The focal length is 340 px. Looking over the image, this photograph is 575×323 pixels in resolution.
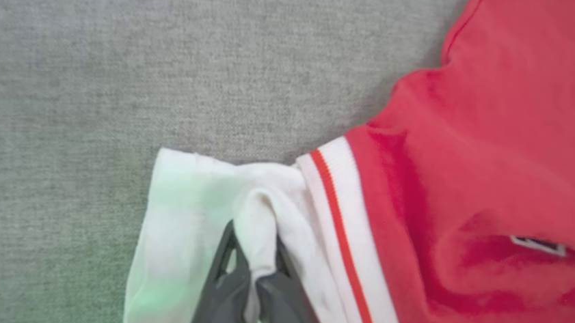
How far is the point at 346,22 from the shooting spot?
0.13 metres

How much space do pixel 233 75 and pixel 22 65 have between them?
68 millimetres

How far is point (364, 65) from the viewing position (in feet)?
0.42

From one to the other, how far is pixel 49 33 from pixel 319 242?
11.0cm

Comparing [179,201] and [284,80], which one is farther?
[284,80]

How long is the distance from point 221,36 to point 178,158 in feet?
0.15

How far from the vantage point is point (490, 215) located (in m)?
0.11

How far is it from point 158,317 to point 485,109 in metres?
0.13

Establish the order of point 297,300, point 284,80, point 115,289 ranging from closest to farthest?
point 297,300 < point 115,289 < point 284,80

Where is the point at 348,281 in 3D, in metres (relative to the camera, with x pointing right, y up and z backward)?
(0.018, -0.036, -0.101)

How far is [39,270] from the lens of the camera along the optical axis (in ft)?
0.29

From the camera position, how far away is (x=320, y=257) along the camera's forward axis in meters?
0.10

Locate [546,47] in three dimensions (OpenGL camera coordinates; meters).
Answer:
(0.102, 0.045, -0.140)

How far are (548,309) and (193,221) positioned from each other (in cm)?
12.1

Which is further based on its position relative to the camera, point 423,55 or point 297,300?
point 423,55

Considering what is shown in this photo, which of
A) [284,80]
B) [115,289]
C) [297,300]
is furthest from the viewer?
[284,80]

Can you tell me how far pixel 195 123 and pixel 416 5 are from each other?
0.328ft

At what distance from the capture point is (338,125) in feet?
0.39

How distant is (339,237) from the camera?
10.2 cm

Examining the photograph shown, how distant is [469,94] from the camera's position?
0.415 feet

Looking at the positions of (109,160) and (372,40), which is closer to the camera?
(109,160)

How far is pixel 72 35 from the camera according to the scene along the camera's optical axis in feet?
0.34

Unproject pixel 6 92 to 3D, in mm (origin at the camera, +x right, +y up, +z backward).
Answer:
(-88, 22, -96)
